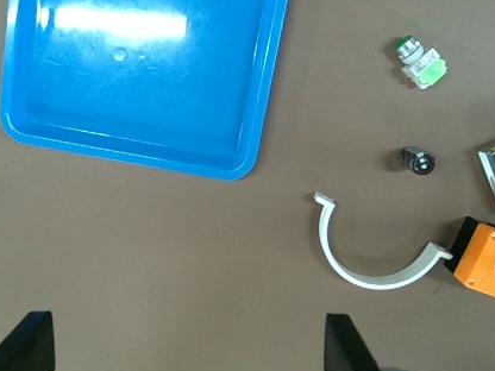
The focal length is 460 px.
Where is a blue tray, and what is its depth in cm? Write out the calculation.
Position in the image: (141, 46)
Opposite edges: (5, 30), (272, 76)
Size in pixels = √((272 - 5)² + (76 - 30)²) = 271 px
Physical size ≈ 33.3 cm
Distance from the camera = focal length × physical size / size in pixels = 460 × 33.3 / 271 = 56.5 cm
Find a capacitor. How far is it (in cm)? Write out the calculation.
Position in the image: (413, 157)
Opposite edges: (400, 152), (433, 168)
Size in pixels = √((433 - 400)² + (168 - 152)²) = 37 px
Physical size ≈ 4.5 cm
Distance from the camera = focal length × physical size / size in pixels = 460 × 4.5 / 37 = 55.9 cm
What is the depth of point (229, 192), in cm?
62.1
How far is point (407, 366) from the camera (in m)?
0.662
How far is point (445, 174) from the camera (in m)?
0.606
